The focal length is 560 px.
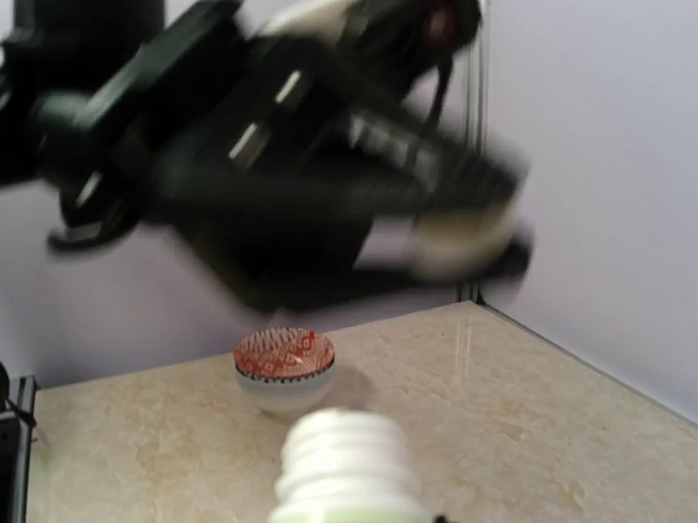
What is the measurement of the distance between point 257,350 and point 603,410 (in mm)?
429

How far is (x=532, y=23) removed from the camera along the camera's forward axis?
769 mm

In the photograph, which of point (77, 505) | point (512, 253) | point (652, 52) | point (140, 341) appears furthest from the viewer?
point (140, 341)

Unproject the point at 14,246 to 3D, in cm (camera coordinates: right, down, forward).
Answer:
(-43.3, -2.0, 66.9)

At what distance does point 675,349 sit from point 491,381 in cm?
24.1

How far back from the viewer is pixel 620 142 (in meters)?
0.671

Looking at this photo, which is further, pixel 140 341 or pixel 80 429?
pixel 140 341

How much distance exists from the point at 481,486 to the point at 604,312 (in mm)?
357

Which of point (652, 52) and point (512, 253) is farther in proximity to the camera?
point (652, 52)

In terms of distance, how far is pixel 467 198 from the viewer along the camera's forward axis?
0.116 metres

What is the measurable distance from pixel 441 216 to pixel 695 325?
2.109 feet

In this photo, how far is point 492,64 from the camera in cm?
86.9

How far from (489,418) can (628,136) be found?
397 millimetres

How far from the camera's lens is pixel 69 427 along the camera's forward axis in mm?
609

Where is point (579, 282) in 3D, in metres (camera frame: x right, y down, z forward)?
(0.346, 0.030, 0.778)

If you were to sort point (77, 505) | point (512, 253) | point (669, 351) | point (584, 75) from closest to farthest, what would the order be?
point (512, 253) < point (77, 505) < point (669, 351) < point (584, 75)

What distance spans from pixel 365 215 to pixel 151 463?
0.530 m

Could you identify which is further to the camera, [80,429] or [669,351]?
[669,351]

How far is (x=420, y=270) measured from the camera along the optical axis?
14.3cm

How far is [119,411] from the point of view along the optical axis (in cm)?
64.8

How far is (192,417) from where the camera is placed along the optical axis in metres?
0.637

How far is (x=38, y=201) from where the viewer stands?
671 millimetres

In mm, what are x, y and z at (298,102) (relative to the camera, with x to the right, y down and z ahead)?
(-12, -42, 142)
